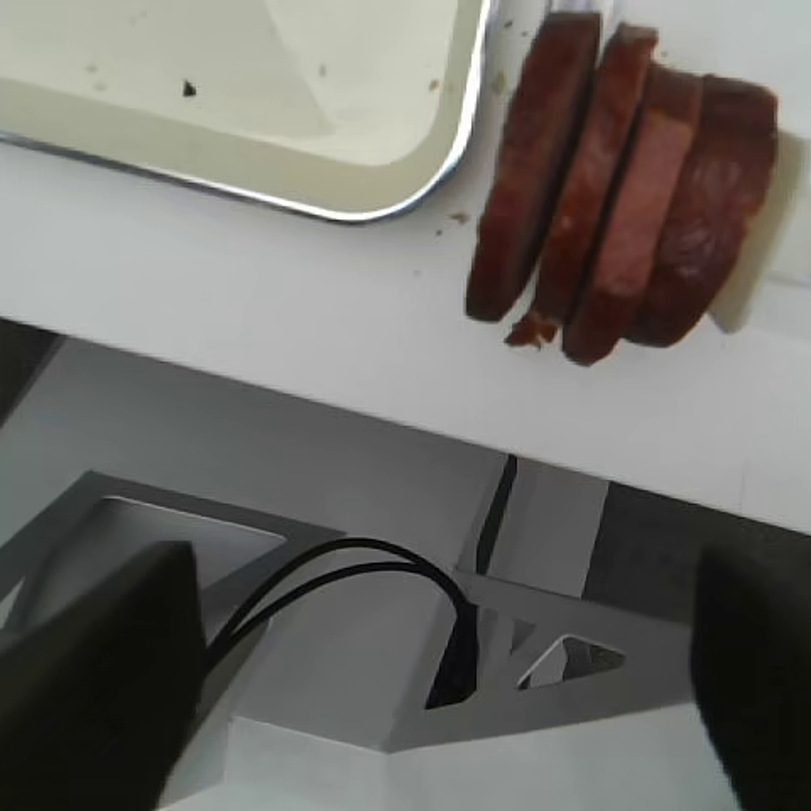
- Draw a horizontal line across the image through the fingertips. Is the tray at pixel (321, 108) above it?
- Yes.
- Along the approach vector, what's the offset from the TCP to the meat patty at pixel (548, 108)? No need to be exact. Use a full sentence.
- Depth-wise, along the approach, the meat patty at pixel (548, 108) lies in front of the fingers by 5 centimetres.
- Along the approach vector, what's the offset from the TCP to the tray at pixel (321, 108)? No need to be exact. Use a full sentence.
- Depth-wise, along the approach, the tray at pixel (321, 108) lies in front of the fingers by 12 centimetres.
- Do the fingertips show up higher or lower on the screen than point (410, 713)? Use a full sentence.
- The fingertips are higher in the photo.
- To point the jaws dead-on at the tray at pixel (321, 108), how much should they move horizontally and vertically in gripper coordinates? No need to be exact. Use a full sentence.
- To line the gripper up with the tray at pixel (321, 108) in its own frame, it should move 3 centimetres to the left and 6 centimetres up.
